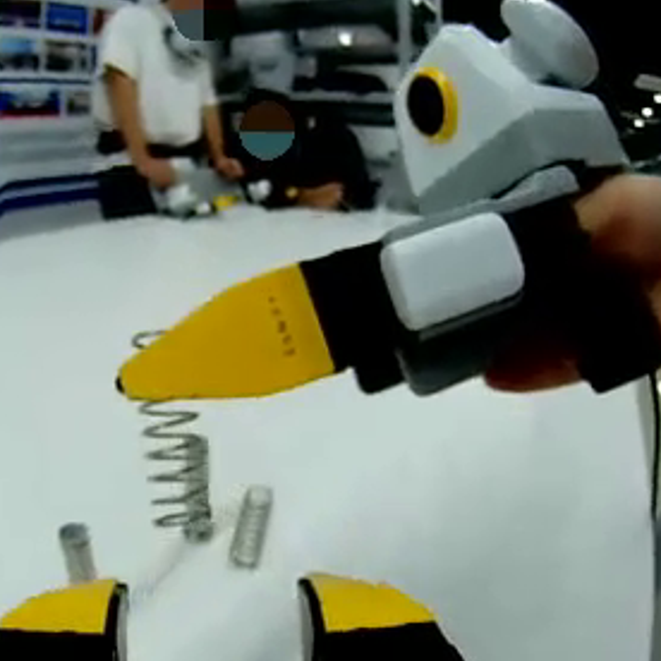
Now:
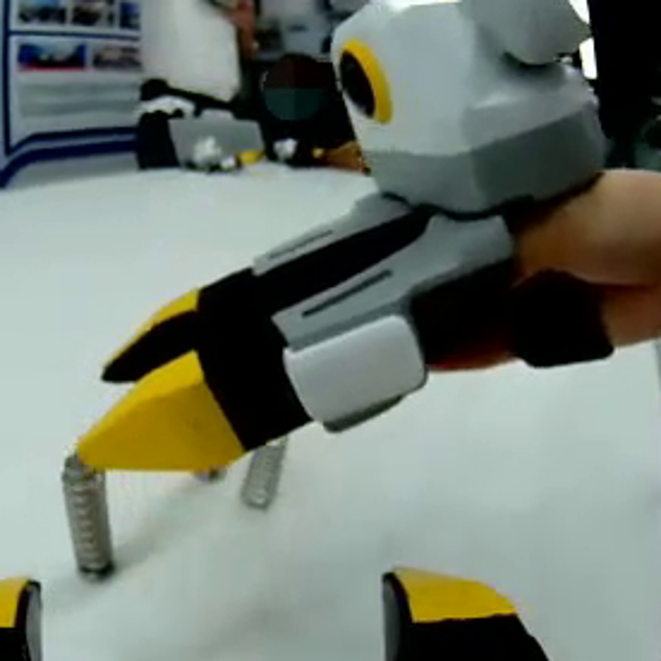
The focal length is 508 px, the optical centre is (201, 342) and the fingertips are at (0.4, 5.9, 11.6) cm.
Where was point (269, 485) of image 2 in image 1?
[256, 544]
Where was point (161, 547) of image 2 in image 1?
[159, 608]
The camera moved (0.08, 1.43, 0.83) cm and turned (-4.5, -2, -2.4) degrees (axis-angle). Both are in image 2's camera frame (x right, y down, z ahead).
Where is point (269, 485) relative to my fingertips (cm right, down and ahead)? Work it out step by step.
Same point in image 1: (256, 544)
Lens distortion: too large to triangulate
Estimated depth ~ 23.5 cm
Right of the camera ~ 3.2 cm
Down from the camera ~ 6.8 cm
From the fingertips = (right, down, depth) - fingertips = (3.2, 6.8, 23.5) - (0.4, 5.9, 11.6) = (2.8, 0.9, 11.9) cm
Between the fingers? no
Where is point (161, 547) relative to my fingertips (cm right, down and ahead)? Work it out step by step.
Same point in image 1: (159, 608)
Lens distortion: too large to triangulate
Estimated depth ~ 20.5 cm
Right of the camera ~ -1.7 cm
Down from the camera ~ 8.8 cm
From the fingertips = (right, down, depth) - fingertips = (-1.7, 8.8, 20.5) - (0.4, 5.9, 11.6) = (-2.1, 2.9, 8.9) cm
Between the fingers? no
